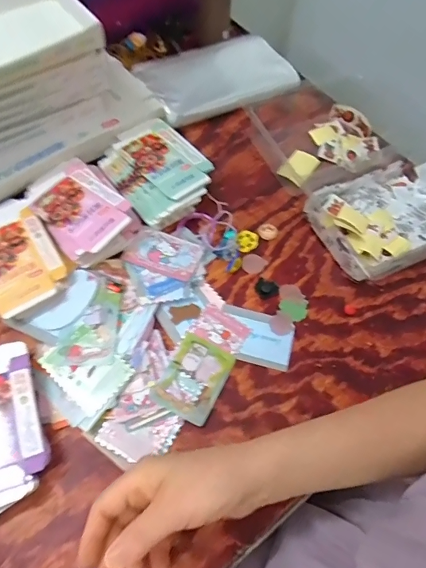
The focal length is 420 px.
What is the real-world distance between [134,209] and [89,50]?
19.4cm

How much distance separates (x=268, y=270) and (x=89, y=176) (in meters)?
0.26

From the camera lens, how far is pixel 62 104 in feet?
1.80

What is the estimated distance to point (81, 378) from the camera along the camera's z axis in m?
0.44

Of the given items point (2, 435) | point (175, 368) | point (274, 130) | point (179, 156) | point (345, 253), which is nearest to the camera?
point (2, 435)

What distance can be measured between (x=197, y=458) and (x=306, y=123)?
1.787ft

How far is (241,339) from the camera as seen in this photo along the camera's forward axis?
489 mm

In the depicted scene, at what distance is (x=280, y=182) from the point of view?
0.62 meters

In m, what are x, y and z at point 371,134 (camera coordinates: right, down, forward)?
(0.241, -0.227, 0.644)

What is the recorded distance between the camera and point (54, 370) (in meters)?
0.45

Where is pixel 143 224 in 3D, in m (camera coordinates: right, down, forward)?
(-0.090, -0.077, 0.547)

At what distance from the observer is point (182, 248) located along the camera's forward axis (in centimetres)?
54.2

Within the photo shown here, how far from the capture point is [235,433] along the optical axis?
0.44 metres

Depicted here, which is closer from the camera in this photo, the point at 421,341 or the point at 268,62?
the point at 421,341

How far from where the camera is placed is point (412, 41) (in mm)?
641

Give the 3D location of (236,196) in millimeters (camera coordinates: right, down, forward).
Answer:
(33, -124, 601)

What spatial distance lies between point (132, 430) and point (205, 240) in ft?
0.79

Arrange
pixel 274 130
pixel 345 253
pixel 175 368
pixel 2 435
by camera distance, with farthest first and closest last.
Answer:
pixel 274 130 → pixel 345 253 → pixel 175 368 → pixel 2 435

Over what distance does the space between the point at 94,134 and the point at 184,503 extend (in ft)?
1.58

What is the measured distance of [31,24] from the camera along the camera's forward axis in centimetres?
57.7

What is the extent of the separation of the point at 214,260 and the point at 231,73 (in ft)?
1.41

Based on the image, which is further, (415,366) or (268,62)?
(268,62)
